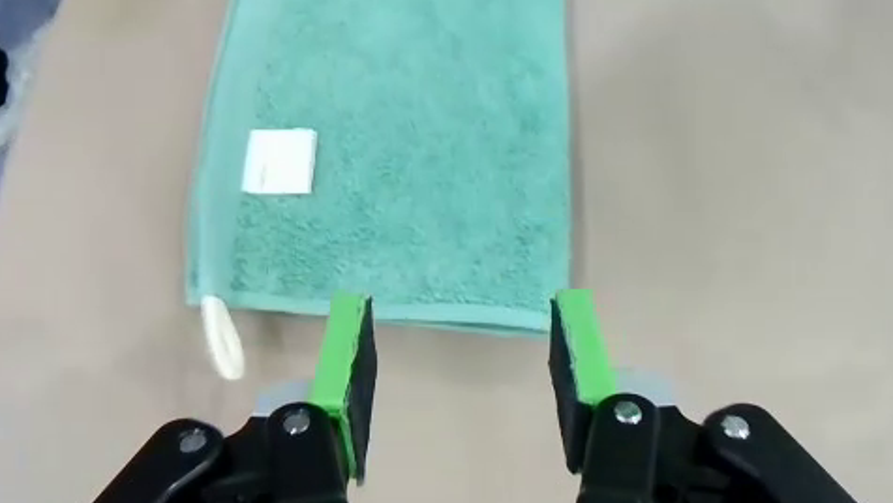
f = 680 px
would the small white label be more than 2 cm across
yes
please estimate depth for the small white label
30.1 cm
